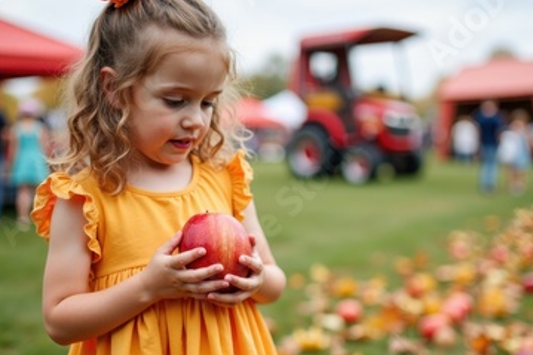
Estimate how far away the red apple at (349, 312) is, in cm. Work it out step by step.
Opposite edges: (335, 310), (362, 310)
Actual size ≈ 19.1 cm
Apparent size = 362 - 335 = 27 px
Focal length ≈ 560 px
Distance = focal length × actual size / apparent size = 560 × 19.1 / 27 = 396.1 cm
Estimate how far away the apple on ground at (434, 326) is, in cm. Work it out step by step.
Opposite edges: (422, 335), (447, 315)
Actual size ≈ 20.9 cm
Apparent size = √((447 - 422)² + (335 - 315)²) = 32 px
Distance = focal length × actual size / apparent size = 560 × 20.9 / 32 = 365.8 cm
